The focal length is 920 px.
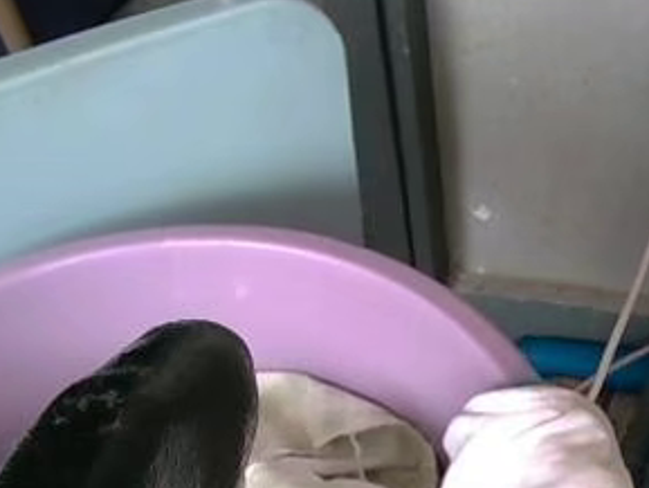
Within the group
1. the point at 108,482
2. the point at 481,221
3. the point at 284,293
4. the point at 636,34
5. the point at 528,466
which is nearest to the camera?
the point at 108,482

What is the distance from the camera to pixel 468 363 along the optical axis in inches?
13.67

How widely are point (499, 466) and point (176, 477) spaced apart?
240mm

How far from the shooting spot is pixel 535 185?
0.91m

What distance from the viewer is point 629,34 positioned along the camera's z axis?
2.604ft

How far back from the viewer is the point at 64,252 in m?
0.42

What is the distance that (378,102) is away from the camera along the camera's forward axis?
0.87 meters

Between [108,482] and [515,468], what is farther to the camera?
[515,468]

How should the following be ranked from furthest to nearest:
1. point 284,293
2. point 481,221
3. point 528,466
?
point 481,221 → point 284,293 → point 528,466

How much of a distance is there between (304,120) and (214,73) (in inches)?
2.04

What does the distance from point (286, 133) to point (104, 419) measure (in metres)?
0.41

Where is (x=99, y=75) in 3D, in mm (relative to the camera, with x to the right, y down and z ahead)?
(-98, -74, 431)

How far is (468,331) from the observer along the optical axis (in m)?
0.34

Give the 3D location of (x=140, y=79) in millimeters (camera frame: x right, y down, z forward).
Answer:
(-82, -74, 439)

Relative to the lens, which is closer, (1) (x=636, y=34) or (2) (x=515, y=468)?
(2) (x=515, y=468)

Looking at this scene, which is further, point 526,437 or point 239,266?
point 239,266

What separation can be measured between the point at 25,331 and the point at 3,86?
10.7 cm

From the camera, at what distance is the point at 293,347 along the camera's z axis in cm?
42.5

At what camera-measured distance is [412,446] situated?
393 mm

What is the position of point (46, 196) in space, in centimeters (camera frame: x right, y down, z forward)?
(-12.5, -2.0, 44.1)

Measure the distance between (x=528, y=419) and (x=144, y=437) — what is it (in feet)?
0.80

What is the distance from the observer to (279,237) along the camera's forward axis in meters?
0.41

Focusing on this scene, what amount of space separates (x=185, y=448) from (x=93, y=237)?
389mm
